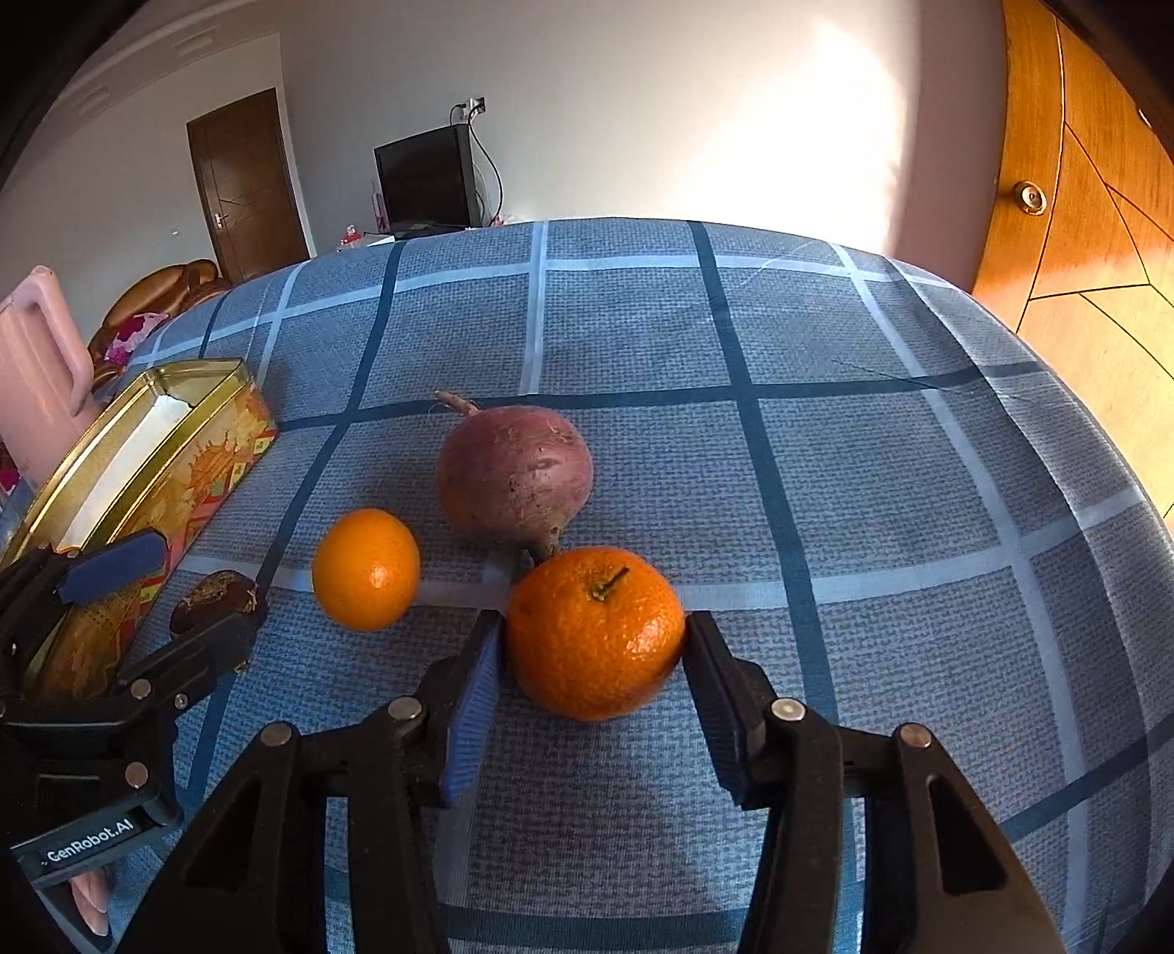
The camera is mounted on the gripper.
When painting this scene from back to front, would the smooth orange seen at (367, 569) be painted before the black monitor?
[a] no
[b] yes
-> a
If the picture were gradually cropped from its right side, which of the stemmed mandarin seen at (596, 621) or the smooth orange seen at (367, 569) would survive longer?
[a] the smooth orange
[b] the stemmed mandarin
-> a
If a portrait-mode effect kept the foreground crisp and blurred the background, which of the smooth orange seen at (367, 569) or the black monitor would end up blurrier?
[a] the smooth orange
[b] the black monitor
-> b
